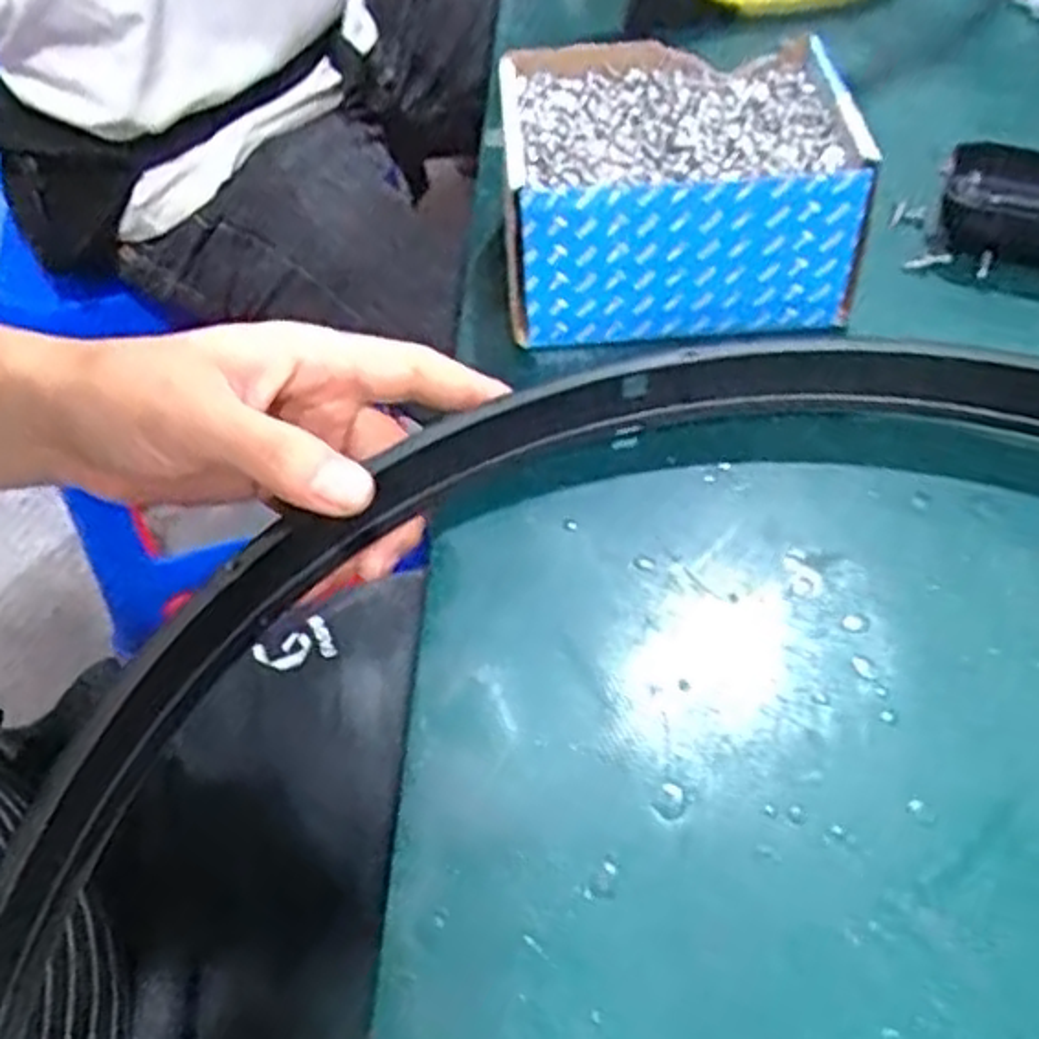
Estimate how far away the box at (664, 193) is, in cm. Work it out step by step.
Opposite edges: (504, 191), (874, 191)
Real size ≈ 15.2 cm
Size in pixels = 874 - 504 = 370 px
Focal length ≈ 1030 px
Depth = focal length * real size / size in pixels = 1030 * 15.2 / 370 = 42.3 cm
